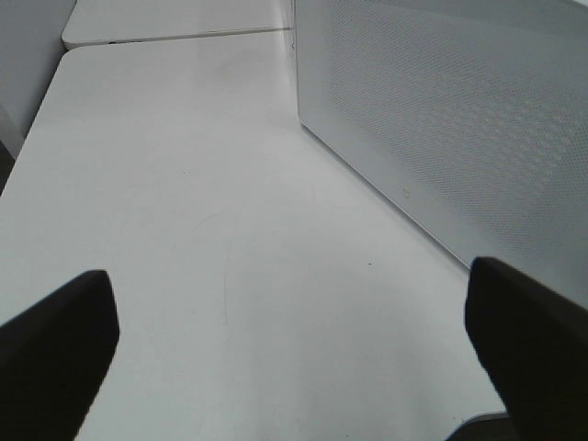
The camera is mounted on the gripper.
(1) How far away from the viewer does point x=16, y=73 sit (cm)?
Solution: 59.2 cm from the camera.
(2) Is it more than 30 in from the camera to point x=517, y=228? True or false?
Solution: False.
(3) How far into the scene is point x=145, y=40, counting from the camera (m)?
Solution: Close to 0.719 m.
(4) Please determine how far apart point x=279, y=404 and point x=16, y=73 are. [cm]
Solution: Just about 53.1 cm.
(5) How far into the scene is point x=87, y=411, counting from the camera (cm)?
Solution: 10.7 cm from the camera.
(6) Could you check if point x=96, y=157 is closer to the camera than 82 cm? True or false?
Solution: True.
